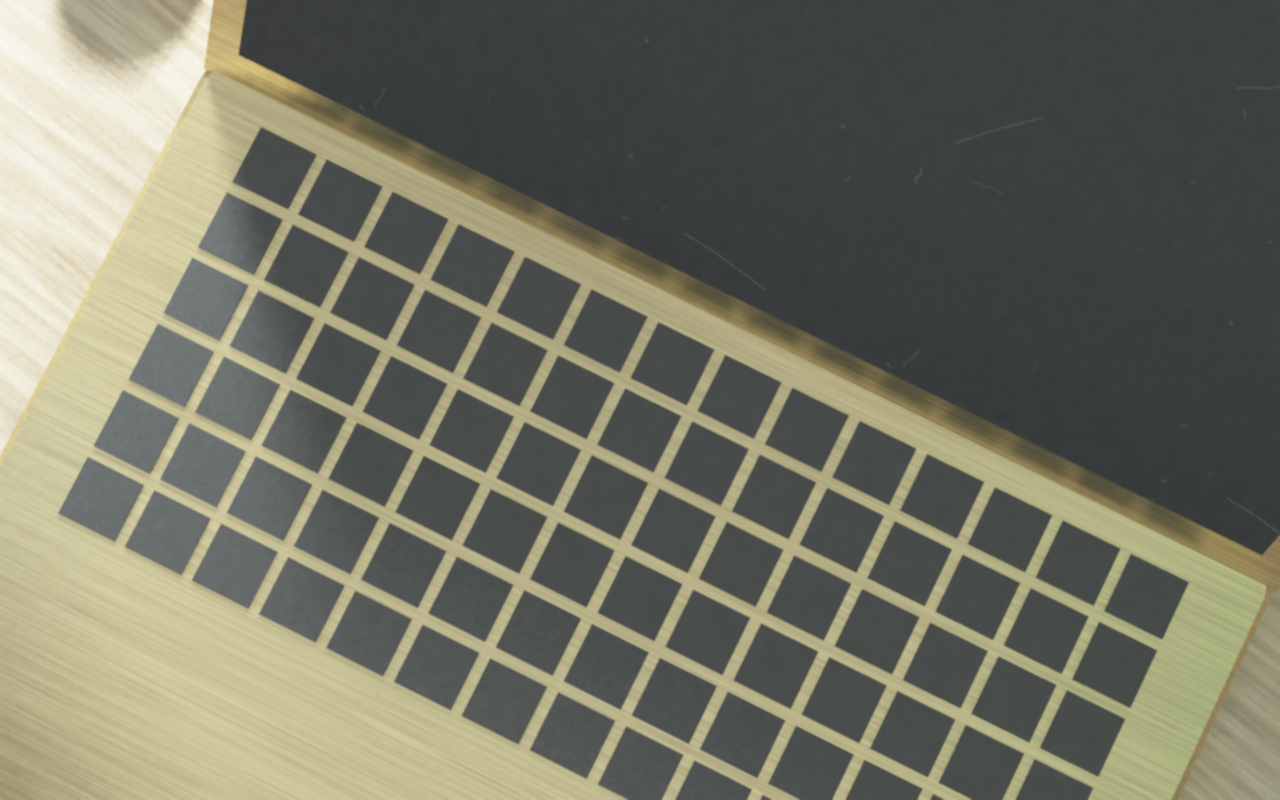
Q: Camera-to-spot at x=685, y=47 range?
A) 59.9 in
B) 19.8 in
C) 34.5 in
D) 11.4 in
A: B
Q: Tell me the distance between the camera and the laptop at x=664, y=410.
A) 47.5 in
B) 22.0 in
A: B
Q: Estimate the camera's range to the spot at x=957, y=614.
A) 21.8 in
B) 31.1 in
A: A
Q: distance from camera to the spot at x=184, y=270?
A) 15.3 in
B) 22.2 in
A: B
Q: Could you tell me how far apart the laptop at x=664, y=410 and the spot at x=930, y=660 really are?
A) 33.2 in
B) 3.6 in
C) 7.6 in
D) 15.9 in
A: B
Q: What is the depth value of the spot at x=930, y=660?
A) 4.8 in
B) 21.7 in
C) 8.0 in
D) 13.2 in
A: B
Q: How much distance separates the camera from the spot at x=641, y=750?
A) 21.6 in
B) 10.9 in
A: A
